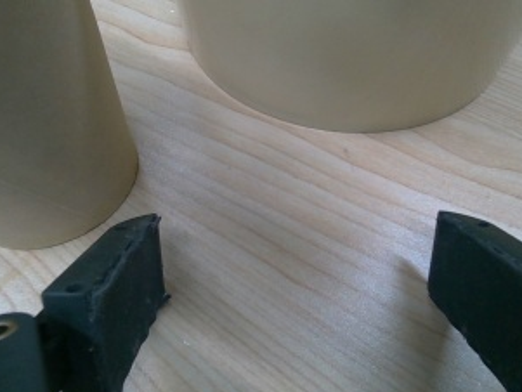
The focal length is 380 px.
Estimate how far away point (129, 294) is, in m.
0.07
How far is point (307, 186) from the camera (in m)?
0.12
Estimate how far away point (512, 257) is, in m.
0.07
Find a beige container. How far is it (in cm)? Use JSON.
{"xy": [347, 65], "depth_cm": 10.8}
